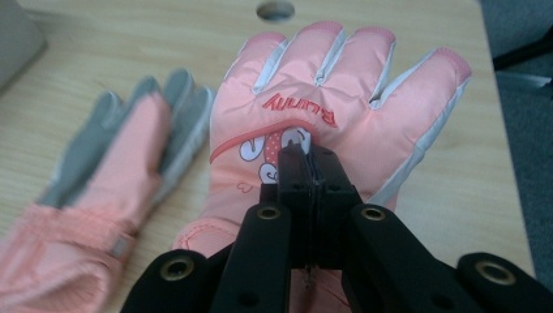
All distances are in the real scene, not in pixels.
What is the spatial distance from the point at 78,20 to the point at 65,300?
35.4cm

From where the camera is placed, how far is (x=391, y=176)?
0.125m

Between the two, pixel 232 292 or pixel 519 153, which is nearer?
pixel 232 292

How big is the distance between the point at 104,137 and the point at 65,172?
0.124ft

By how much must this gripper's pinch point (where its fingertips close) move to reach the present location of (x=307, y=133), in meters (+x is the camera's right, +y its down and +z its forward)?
(0.005, -0.017, 0.017)

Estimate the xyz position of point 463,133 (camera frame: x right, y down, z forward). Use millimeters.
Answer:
(170, -20, 255)

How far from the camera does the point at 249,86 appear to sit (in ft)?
0.525

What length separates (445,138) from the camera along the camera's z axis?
0.253m

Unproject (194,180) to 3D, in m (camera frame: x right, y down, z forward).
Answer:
(-0.069, 0.021, 0.240)

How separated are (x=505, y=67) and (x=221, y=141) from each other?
49.61 inches

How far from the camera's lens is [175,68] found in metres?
0.313

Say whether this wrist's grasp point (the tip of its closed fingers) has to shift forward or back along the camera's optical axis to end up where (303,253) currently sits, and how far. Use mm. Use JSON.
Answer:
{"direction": "back", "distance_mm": 30}

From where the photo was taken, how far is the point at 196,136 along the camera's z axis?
0.779 ft

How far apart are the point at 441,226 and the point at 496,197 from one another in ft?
0.178

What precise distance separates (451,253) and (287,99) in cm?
16.7

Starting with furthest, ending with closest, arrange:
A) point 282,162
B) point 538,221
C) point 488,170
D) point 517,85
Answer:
point 517,85
point 538,221
point 488,170
point 282,162

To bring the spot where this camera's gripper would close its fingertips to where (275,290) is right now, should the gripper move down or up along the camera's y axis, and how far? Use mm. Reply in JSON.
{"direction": "down", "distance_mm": 17}

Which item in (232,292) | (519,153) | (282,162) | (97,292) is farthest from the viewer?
(519,153)

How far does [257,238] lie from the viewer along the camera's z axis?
0.207 ft

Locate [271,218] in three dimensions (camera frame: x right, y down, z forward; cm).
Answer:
(-0.1, 1.6, 7.1)

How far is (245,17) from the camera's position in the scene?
1.176 ft

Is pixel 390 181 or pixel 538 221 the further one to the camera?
pixel 538 221

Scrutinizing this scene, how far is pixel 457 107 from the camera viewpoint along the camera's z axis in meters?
0.271

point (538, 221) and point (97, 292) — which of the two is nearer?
point (97, 292)

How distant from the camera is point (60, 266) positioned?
16.3 centimetres

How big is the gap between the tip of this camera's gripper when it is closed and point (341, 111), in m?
0.040

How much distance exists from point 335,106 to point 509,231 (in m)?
0.181
